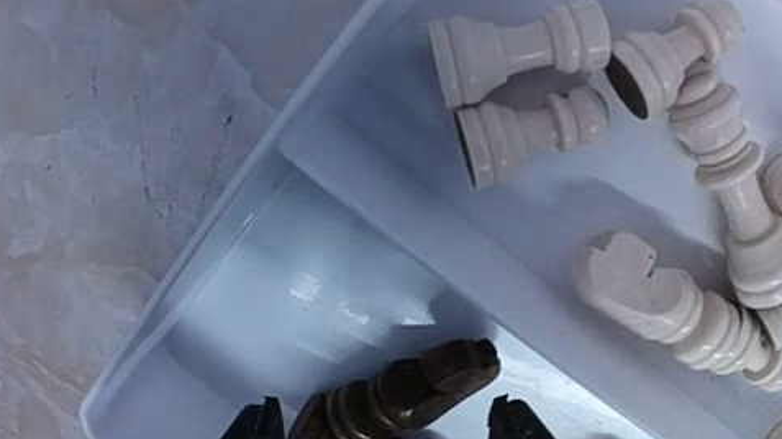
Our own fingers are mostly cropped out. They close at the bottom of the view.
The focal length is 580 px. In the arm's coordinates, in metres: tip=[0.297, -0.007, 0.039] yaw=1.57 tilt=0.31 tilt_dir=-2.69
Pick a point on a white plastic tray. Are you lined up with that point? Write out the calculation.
White plastic tray: at (351, 251)
Where the gripper would land: (396, 369)
Offset right in the image ≈ -0.011 m
Offset up in the image ≈ 0.022 m
Image right, in the arm's axes = (cos(yaw), sin(yaw)) = (cos(1.57), sin(1.57)) = (0.001, 1.000)
Image up, in the arm's axes = (-sin(yaw), cos(yaw)) = (-1.000, 0.001)
Move = offset right * image right + offset up * image up = -0.011 * (0.001, 1.000) + 0.022 * (-1.000, 0.001) = (-0.022, -0.011) m
Goal = tip + move = (0.297, -0.007) + (-0.022, -0.011) = (0.275, -0.018) m
Distance to move = sqrt((-0.022)^2 + (-0.011)^2) = 0.025 m
Lined up (within 0.02 m)? 0.025 >= 0.02, so no
